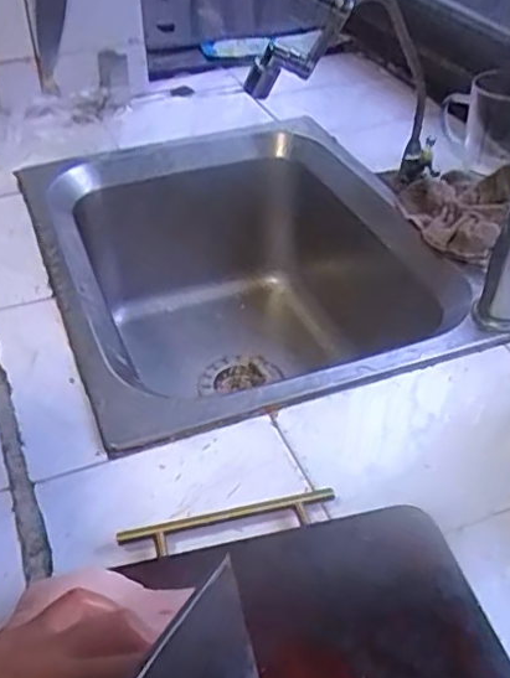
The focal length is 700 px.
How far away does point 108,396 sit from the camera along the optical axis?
1.856ft

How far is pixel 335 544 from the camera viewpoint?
0.440 m

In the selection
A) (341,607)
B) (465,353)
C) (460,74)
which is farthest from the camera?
(460,74)

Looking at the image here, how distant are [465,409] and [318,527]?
0.187m

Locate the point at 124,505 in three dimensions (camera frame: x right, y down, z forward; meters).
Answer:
(-0.092, 0.118, 0.489)

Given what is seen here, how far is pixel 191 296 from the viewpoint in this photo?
1.007 meters

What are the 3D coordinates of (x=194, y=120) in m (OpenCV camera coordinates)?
(-0.084, -0.302, 0.984)

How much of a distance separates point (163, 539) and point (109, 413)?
13.5cm

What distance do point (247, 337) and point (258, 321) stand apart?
0.130ft

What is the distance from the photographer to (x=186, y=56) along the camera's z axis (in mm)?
1094

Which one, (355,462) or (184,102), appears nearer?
(355,462)

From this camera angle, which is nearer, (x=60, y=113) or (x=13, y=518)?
(x=13, y=518)

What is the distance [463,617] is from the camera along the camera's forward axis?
0.398 meters

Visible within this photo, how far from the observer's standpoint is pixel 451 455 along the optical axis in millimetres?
534

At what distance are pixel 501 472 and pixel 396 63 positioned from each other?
664 mm

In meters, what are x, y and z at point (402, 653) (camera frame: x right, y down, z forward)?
(0.082, 0.175, 0.382)

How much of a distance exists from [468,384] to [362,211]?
316 millimetres

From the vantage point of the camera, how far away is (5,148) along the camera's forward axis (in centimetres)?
88.2

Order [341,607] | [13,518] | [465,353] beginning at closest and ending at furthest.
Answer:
[341,607]
[13,518]
[465,353]

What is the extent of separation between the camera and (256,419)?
55.2cm

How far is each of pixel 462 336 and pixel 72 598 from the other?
429mm

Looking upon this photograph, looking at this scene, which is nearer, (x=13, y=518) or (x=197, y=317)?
(x=13, y=518)

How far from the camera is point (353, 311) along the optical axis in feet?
2.942
